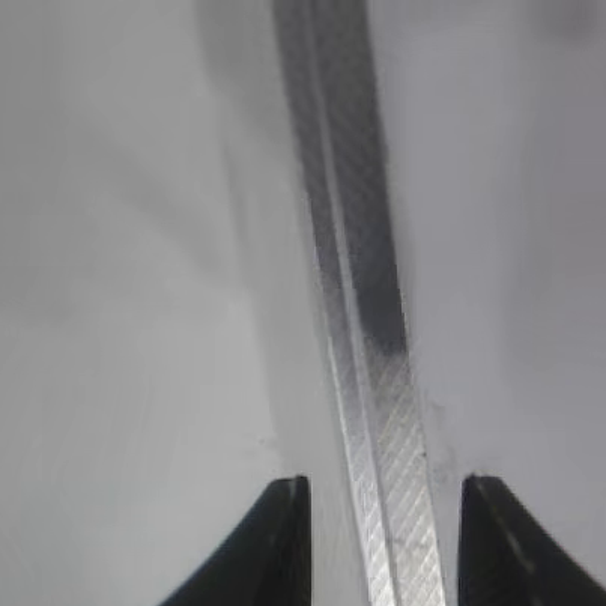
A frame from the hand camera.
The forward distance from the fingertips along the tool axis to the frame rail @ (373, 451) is 4.7 cm.
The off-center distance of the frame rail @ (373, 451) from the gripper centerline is 0.3 cm left.
